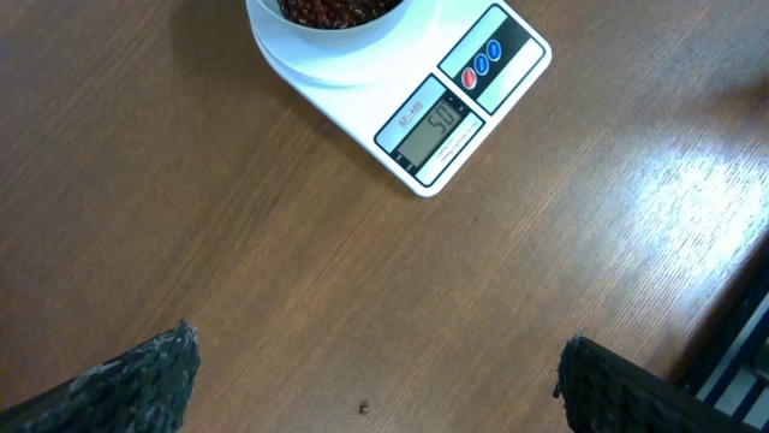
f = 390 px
required fingertip move to reach the scale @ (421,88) ... 2.7 centimeters right; 3.1 centimeters up; 23.0 centimeters forward
